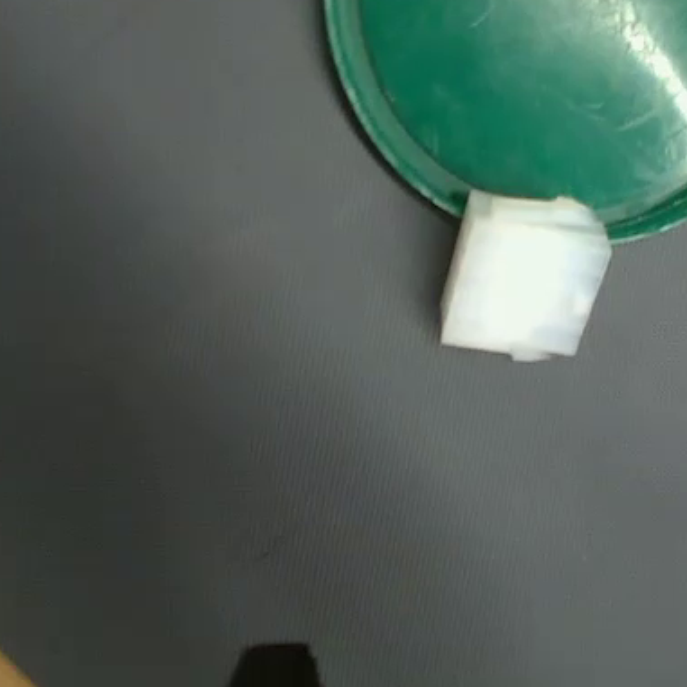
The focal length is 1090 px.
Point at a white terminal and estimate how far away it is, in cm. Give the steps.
Location: (532, 258)
Edge pixels: (510, 354), (542, 201)
Size in pixels = sqrt((542 - 510)^2 + (354 - 201)^2) = 156 px
Real size ≈ 2.7 cm
Depth = focal length * real size / size in pixels = 1090 * 2.7 / 156 = 18.9 cm
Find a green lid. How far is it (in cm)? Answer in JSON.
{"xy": [592, 29], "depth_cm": 19.2}
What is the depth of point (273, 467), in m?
0.200
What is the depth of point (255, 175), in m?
0.191
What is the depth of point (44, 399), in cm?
19.2
